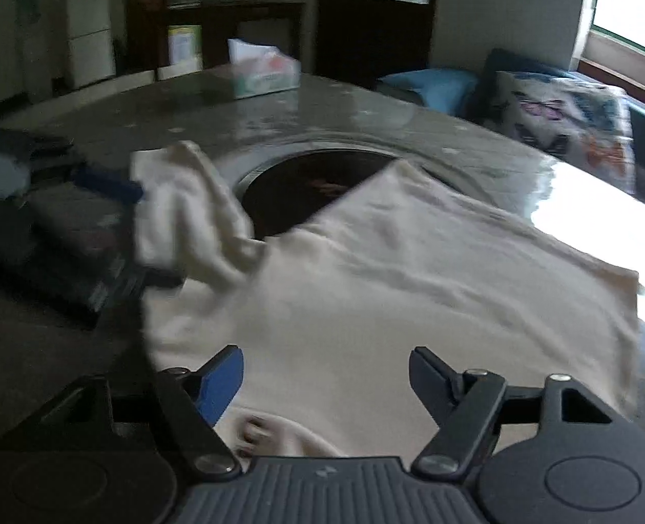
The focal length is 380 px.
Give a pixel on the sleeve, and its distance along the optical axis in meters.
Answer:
(183, 209), 0.317 meters

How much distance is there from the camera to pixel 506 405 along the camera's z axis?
79 mm

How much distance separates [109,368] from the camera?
0.645 ft

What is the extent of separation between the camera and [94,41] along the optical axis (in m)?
3.088

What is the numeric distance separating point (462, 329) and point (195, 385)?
0.188 metres

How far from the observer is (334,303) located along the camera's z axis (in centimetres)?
24.7

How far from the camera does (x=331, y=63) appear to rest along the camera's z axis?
7.946 ft

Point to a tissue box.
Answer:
(265, 73)

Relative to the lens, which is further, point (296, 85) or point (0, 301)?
point (296, 85)

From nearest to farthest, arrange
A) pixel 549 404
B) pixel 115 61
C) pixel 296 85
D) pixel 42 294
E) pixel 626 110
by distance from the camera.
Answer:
pixel 549 404 < pixel 42 294 < pixel 296 85 < pixel 626 110 < pixel 115 61

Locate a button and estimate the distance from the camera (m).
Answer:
[254, 429], 0.162 m

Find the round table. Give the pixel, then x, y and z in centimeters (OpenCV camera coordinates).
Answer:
[377, 122], at (8.1, -20.5, 52.9)

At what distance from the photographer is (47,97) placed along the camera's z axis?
323.4cm

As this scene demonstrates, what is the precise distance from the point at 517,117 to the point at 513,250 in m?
1.278

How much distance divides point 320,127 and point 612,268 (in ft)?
1.291

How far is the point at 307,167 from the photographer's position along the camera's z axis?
1.330ft

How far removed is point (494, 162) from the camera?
1.504 feet

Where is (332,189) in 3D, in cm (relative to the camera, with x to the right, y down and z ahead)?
(1.0, -7.1, 37.3)

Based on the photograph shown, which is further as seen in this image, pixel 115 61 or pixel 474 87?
pixel 115 61

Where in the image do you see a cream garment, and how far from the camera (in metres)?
(429, 296), 0.256 metres

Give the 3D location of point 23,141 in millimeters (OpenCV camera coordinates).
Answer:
(-201, -81, 187)

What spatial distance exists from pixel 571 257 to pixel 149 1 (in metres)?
4.753

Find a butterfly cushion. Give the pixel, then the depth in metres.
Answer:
(562,122), 1.211 metres
